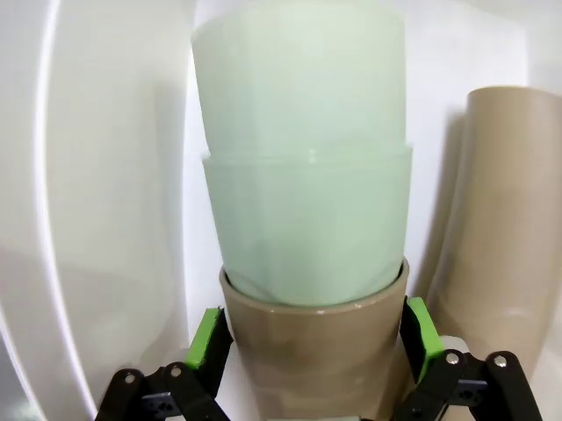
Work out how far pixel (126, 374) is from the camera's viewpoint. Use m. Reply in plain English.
The estimated depth of pixel (126, 374) from the camera is 0.089 m.
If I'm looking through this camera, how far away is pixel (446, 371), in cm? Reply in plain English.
Pixel (446, 371) appears at a camera distance of 8.1 cm.
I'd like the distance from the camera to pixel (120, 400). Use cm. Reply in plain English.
The camera is separated from pixel (120, 400) by 7.7 cm.
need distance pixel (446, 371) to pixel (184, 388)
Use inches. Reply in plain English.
The segment joining pixel (446, 371) and pixel (184, 388) has a length of 3.2 in.
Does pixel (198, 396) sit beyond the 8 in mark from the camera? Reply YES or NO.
NO.
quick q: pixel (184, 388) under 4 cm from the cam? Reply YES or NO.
NO.
